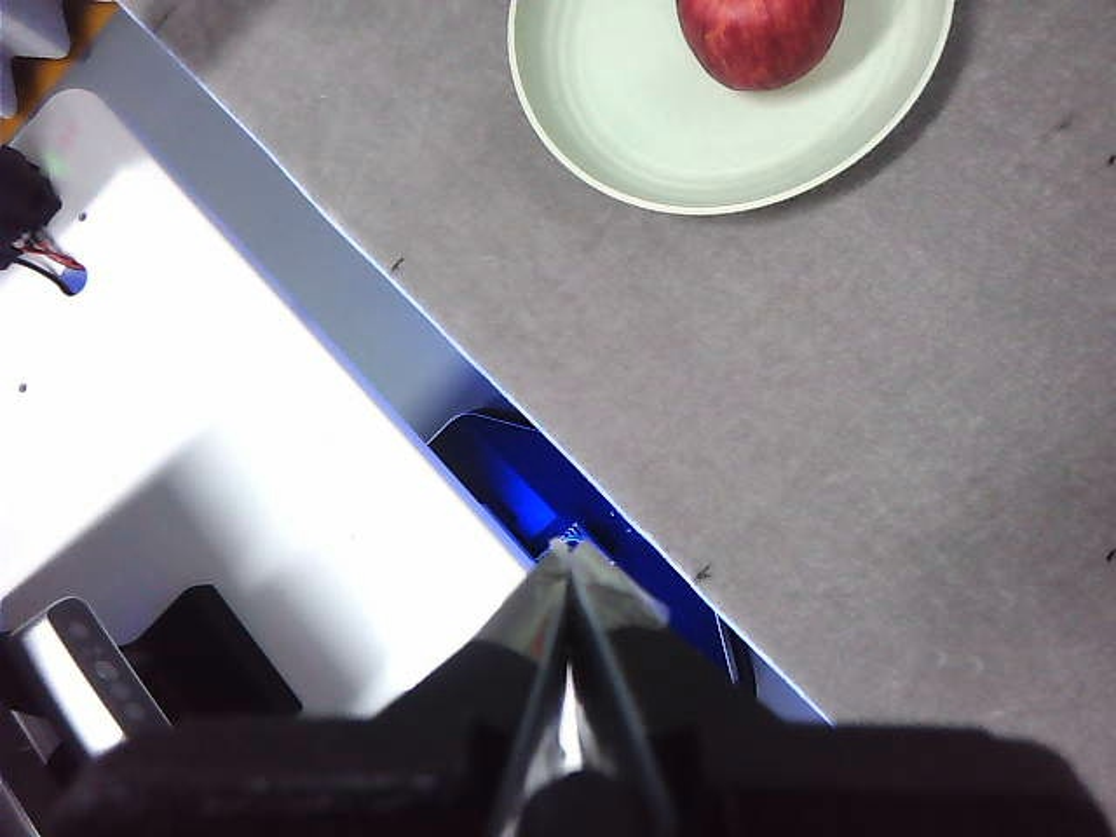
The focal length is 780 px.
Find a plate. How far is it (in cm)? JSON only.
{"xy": [618, 96], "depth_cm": 39.1}
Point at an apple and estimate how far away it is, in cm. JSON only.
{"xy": [757, 44], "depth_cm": 32.1}
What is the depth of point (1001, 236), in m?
0.343
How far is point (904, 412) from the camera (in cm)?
34.4
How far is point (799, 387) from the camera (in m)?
0.356
